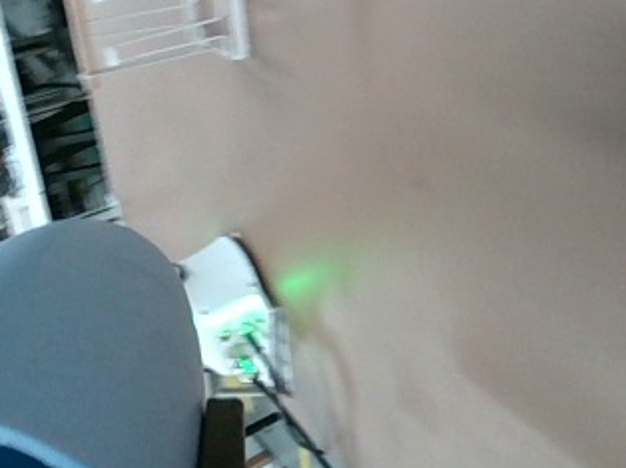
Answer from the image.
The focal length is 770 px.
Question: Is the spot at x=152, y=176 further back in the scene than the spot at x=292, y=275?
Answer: yes

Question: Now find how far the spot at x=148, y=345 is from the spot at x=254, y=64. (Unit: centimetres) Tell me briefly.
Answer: Around 80.0cm.

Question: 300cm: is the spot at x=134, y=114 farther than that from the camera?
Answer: no

